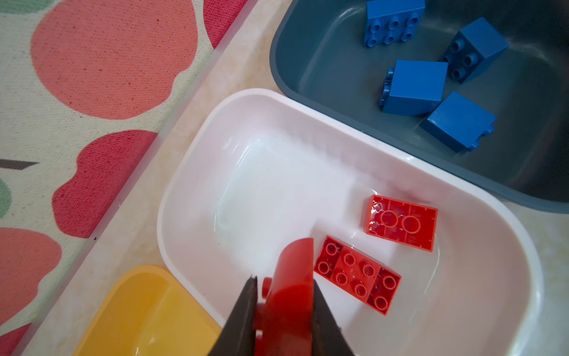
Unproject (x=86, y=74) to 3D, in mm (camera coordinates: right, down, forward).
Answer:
(-211, -101, 217)

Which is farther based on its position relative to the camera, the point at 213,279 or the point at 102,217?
the point at 102,217

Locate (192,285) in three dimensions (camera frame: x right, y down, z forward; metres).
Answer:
(-0.068, 0.081, 0.155)

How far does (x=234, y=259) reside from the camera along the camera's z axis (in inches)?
8.35

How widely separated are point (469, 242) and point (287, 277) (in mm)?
145

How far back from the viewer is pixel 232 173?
0.753 ft

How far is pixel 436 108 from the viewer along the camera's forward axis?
0.177m

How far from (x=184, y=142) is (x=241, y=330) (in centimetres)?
24.9

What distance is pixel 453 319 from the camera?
0.141 meters

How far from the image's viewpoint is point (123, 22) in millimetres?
217

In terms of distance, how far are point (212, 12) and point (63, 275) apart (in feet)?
1.420

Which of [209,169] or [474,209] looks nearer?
[474,209]

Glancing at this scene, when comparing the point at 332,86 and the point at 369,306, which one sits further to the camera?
the point at 332,86

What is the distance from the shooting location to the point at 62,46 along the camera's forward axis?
0.193 meters

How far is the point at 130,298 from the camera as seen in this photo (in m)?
0.191

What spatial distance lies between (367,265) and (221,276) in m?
0.128

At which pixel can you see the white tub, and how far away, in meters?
(277, 172), 0.219 meters

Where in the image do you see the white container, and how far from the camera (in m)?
(261, 184), 0.222 m

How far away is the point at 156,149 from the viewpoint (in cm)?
29.8

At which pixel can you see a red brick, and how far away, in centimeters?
(292, 277), 7.7 centimeters
